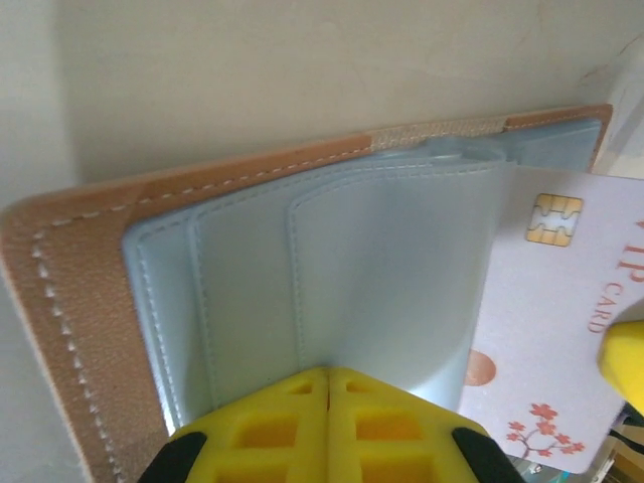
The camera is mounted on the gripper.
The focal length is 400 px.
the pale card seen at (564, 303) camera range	9.7cm
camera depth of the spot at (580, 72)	11.6cm
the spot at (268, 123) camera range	6.3cm
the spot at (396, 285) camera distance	9.0cm
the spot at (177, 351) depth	6.2cm
